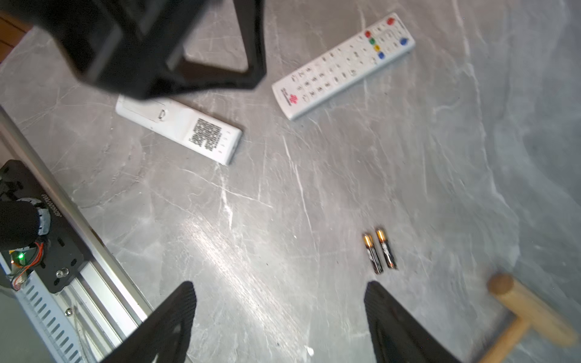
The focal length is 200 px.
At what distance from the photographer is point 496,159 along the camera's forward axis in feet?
0.806

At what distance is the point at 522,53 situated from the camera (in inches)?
10.00

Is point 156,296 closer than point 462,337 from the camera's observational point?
No

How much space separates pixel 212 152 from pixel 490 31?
1.268 feet

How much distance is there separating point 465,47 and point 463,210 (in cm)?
19.5

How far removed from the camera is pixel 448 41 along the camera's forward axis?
10.43 inches

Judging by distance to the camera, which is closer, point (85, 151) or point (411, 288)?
point (411, 288)

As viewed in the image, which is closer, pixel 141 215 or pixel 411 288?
pixel 411 288

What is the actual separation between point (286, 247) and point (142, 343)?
0.688 feet

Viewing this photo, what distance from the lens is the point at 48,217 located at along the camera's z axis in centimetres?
29.3

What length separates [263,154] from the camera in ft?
0.911

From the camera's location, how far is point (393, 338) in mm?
72

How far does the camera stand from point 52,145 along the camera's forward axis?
0.317 m

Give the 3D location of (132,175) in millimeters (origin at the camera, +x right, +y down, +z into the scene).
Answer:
(-220, -1, 297)

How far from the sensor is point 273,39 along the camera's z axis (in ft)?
0.958

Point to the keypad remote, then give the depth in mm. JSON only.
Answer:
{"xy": [343, 64], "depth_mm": 256}

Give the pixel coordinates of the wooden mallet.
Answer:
(534, 314)

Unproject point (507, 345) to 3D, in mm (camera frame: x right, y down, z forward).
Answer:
(236, 168, 215)

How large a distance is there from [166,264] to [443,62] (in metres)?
0.445
